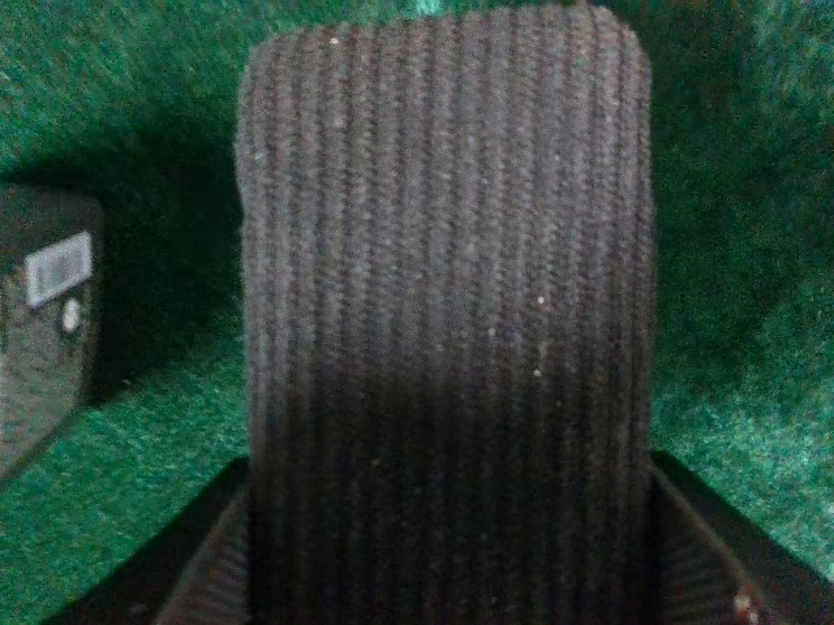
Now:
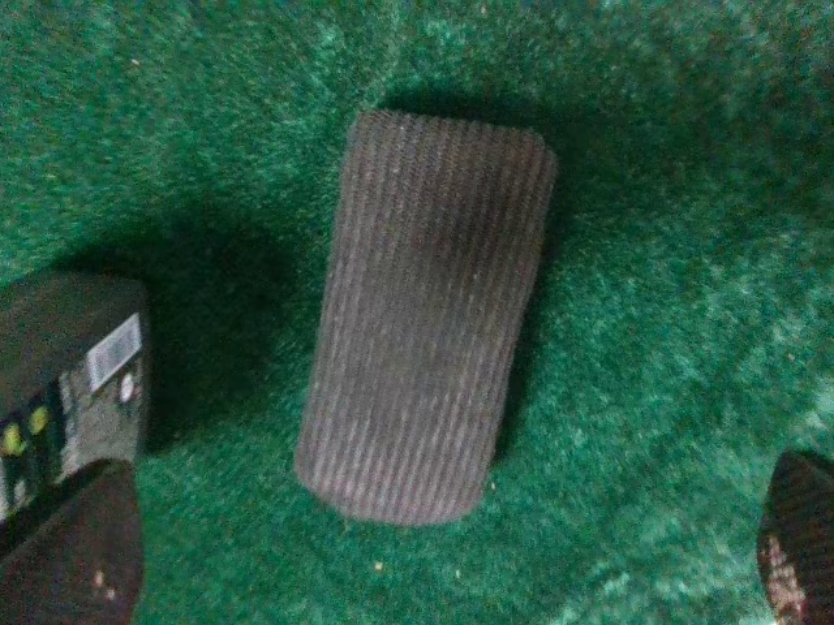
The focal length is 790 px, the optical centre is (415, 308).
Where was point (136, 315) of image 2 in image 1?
[87, 236]
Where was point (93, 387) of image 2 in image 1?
[29, 301]
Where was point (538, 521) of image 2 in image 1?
hidden
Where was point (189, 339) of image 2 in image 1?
[148, 271]
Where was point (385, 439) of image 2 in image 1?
hidden
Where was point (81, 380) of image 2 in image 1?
[14, 288]
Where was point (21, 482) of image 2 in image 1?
out of view
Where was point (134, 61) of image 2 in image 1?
out of view
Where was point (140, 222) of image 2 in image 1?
[100, 132]
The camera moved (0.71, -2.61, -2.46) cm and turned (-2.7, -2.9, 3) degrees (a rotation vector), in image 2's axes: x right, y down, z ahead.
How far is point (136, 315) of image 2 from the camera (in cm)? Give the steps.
In image 1: (87, 236)
Lens distortion: small
Without the rotation = (87, 236) rotated by (2.7, 2.9, -3) degrees = (127, 216)
Shift in y = 216 − 315 = -99 px
Pixels from centre = 216 − 308 = -92 px
Depth = (focal length × move down − pixels from centre × move ahead) / shift = (790 × (-2.61) − (-92) × (-2.46)) / (-99) = (-2061.9 − 226.32) / (-99) = -2288.22 / (-99) = 23.1 cm
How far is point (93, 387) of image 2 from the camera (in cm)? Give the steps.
In image 1: (29, 301)
Lens distortion: small
Without the rotation = (29, 301) rotated by (2.7, 2.9, -3) degrees = (76, 283)
Shift in y = 283 − 387 = -104 px
Pixels from centre = 283 − 308 = -25 px
Depth = (focal length × move down − pixels from centre × move ahead) / shift = (790 × (-2.61) − (-25) × (-2.46)) / (-104) = (-2061.9 − 61.5) / (-104) = -2123.4 / (-104) = 20.4 cm
